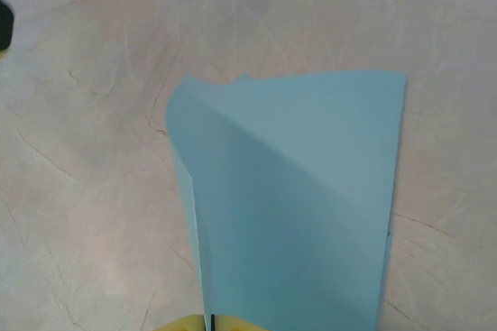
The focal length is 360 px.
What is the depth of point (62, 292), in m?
0.161
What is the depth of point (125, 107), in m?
0.197
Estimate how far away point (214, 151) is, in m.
0.154
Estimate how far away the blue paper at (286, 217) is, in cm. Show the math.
Real size ~ 7.6 cm
Opposite edges: (185, 207), (388, 228)
Size in the image = sqrt((388 - 185)**2 + (228 - 207)**2) = 204 px
Depth = focal length * real size / size in the image = 360 * 7.6 / 204 = 13.4 cm
